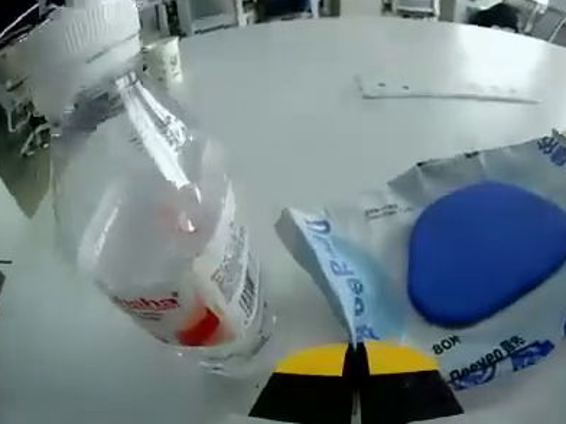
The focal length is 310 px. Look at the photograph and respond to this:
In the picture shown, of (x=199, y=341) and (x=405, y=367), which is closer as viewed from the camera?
(x=405, y=367)

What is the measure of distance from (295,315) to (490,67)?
1.899 feet

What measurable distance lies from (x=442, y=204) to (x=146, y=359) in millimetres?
208

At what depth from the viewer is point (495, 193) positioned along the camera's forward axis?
14.7 centimetres

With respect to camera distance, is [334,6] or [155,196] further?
[334,6]

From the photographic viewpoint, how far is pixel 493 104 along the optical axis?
0.334 meters

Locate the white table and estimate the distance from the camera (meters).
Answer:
(289, 72), 0.454 meters

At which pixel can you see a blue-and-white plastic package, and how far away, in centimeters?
[353,270], 13.9 centimeters

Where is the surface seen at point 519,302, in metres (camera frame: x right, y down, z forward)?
(0.115, 0.046, 0.114)

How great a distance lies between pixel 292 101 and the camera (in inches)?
14.82

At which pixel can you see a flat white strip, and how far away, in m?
(441,88), 0.373 m

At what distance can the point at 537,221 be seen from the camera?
130mm

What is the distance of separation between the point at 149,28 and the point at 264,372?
9.263 ft

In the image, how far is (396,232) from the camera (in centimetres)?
15.5

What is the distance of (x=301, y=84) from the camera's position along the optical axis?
0.416 meters

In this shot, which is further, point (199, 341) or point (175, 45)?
point (175, 45)

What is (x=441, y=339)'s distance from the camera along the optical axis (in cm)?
11.8

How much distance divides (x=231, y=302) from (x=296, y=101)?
326 mm

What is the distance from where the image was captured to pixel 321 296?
18.6cm

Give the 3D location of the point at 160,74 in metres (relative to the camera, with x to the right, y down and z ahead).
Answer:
(-0.229, -0.239, 0.476)

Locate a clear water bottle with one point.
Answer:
(149, 224)
